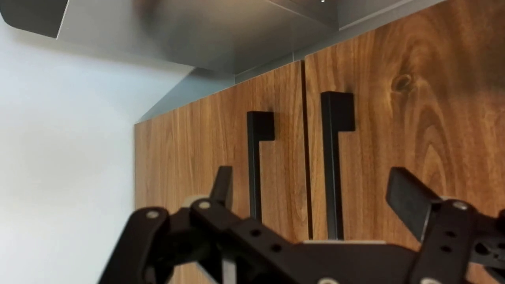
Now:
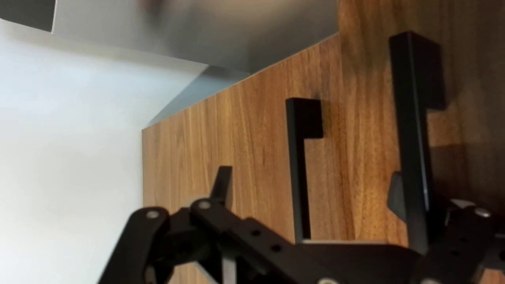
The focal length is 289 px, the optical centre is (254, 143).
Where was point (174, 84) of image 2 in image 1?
[165, 83]
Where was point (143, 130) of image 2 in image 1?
[135, 125]
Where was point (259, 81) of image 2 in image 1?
[232, 93]
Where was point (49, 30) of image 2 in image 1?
[54, 36]
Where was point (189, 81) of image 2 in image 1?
[178, 80]
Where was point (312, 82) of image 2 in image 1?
[268, 98]
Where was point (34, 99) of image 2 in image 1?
[37, 95]
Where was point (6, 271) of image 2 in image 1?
[14, 246]
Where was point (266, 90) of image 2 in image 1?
[237, 100]
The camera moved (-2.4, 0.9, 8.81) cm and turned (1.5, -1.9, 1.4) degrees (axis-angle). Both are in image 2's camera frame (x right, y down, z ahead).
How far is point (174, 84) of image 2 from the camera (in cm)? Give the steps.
Match in image 1: (165, 83)
Lens distortion: small
Without the rotation = (165, 83) rotated by (-1.5, 1.9, -1.4) degrees = (174, 93)
Disparity in y = 93 − 84 = 9 px, too small to triangulate
Estimated depth ≈ 75.5 cm
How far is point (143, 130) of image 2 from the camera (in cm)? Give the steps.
Match in image 1: (135, 125)
Lens distortion: small
Without the rotation = (135, 125) rotated by (-1.5, 1.9, -1.4) degrees = (146, 136)
Disparity in y = 136 − 130 = 6 px, too small to triangulate
Estimated depth ≈ 68.2 cm
